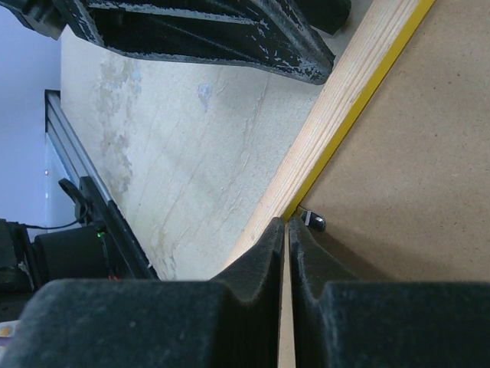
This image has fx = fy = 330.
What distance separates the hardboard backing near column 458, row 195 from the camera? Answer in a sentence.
The z-distance from the camera to the hardboard backing near column 458, row 195 is 10.5 centimeters.
